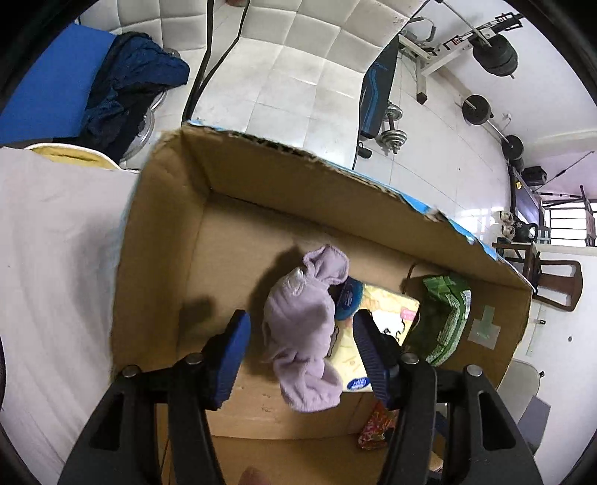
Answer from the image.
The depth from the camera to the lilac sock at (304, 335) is 139 millimetres.
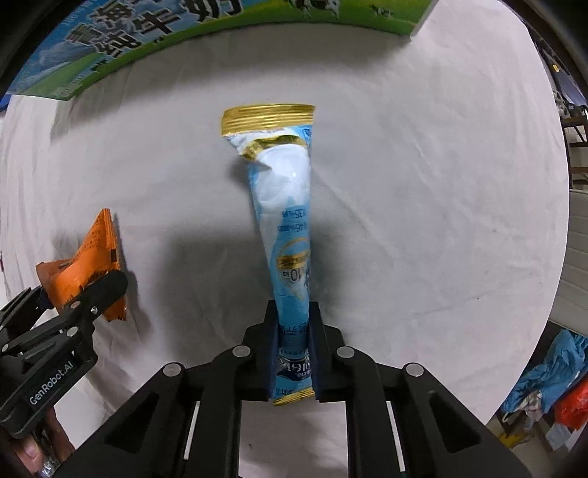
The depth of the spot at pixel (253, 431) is 162 millimetres.
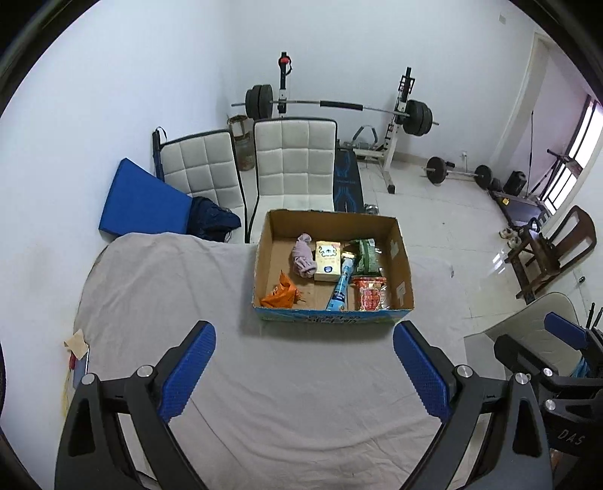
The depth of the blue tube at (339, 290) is 539 millimetres.
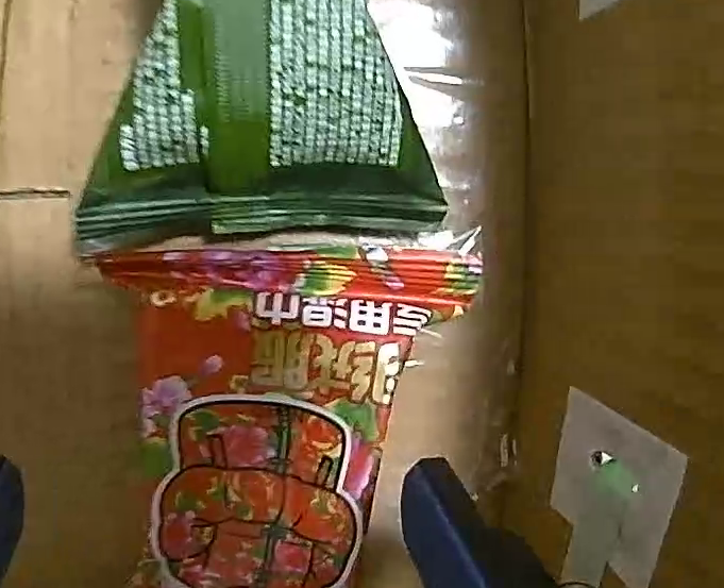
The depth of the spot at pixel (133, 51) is 149 millimetres.
